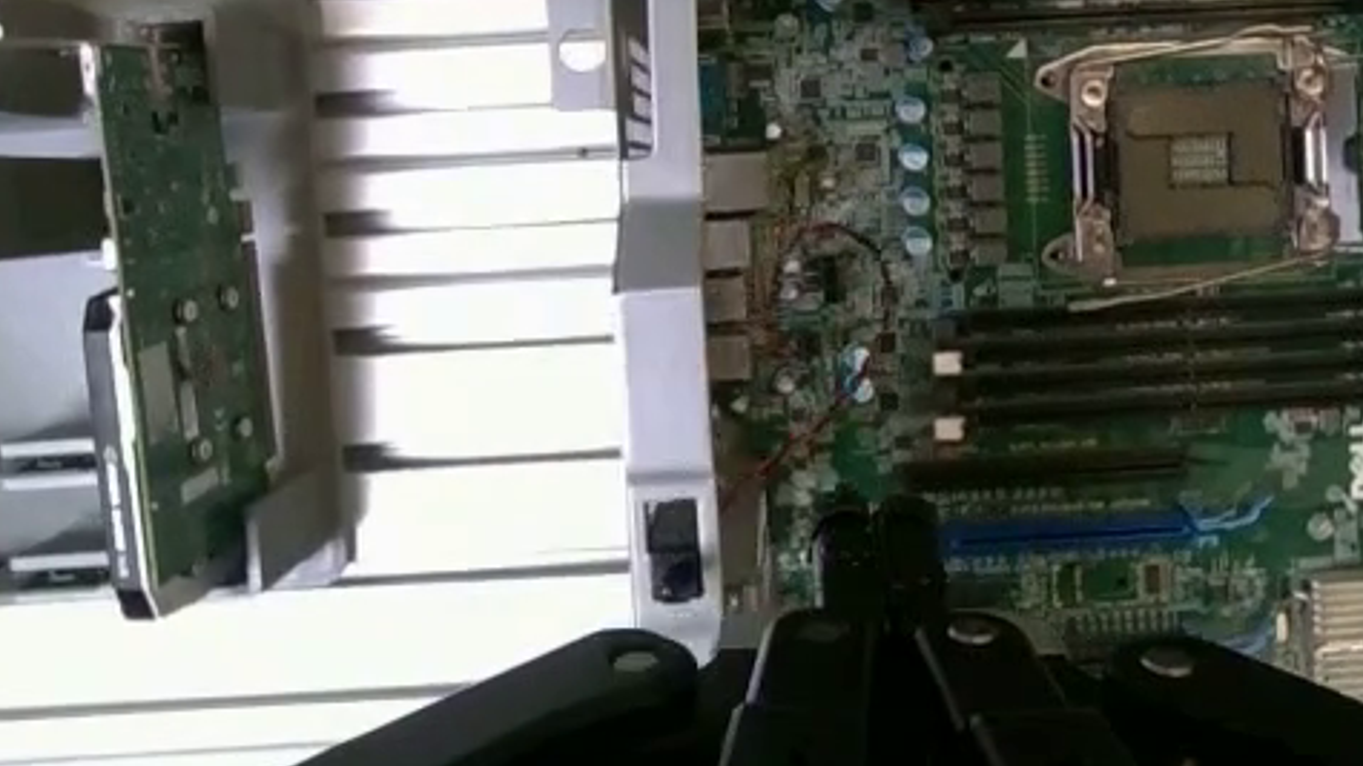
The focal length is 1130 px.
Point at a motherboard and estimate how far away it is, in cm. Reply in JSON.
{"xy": [1129, 219], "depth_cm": 35.8}
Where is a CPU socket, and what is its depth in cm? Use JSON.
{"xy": [1200, 153], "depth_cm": 35.8}
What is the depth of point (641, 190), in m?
0.225
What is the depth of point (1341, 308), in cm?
35.8
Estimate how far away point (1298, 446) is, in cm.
36.3
